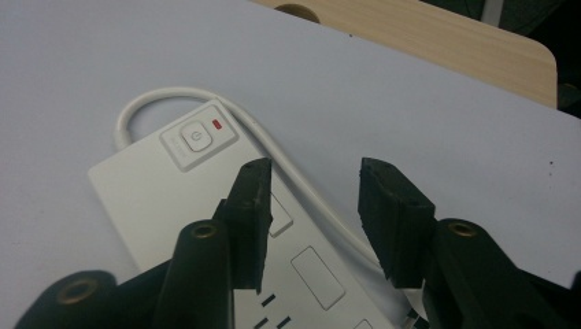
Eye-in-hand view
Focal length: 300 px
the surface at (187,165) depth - 165 mm.
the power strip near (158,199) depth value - 159 mm.
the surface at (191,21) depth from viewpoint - 235 mm.
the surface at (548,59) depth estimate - 285 mm.
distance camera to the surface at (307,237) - 158 mm.
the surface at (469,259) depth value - 61 mm.
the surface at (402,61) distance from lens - 238 mm.
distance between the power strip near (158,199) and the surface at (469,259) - 145 mm.
